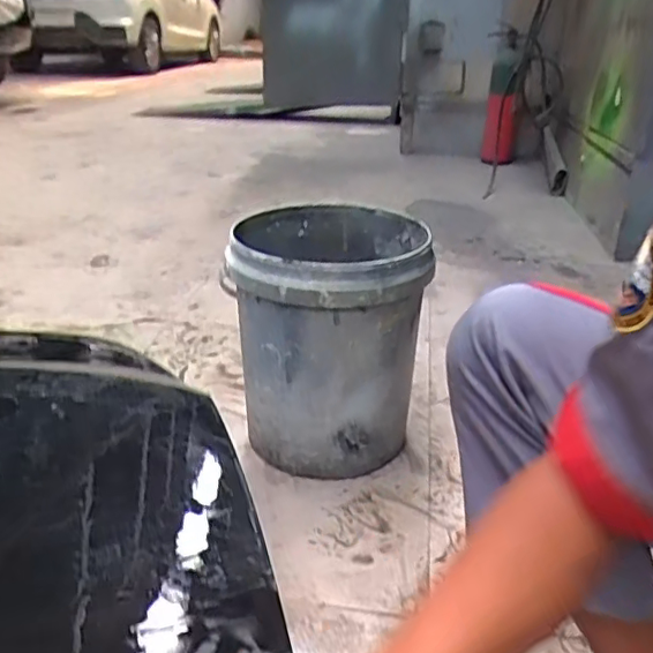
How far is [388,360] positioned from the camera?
96.9 cm

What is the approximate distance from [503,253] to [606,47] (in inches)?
34.11

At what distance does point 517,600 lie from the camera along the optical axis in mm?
379

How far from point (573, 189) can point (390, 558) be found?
1977 millimetres

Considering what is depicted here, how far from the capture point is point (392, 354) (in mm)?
970

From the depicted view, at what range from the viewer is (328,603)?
831mm

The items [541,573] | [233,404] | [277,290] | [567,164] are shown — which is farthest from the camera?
[567,164]

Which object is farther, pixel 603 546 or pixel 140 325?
pixel 140 325

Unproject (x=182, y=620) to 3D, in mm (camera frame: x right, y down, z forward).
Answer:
(-106, 216, 486)

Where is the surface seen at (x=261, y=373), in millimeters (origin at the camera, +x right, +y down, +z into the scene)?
(-101, 72, 1025)

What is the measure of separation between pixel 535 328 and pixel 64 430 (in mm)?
497

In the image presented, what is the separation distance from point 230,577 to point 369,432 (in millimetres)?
502

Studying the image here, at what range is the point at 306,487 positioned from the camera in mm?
1029

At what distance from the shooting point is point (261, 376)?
40.50 inches

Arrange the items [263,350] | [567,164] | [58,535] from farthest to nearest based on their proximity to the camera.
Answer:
[567,164], [263,350], [58,535]

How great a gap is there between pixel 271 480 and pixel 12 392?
443mm

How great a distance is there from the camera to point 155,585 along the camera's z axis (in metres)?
0.52

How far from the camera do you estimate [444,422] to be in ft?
3.95

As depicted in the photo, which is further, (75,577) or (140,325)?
(140,325)

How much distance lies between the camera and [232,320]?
1664mm

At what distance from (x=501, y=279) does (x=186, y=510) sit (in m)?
1.57

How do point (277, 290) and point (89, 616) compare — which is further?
point (277, 290)

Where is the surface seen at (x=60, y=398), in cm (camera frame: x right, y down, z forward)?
(-30.8, 8.3, 76.5)
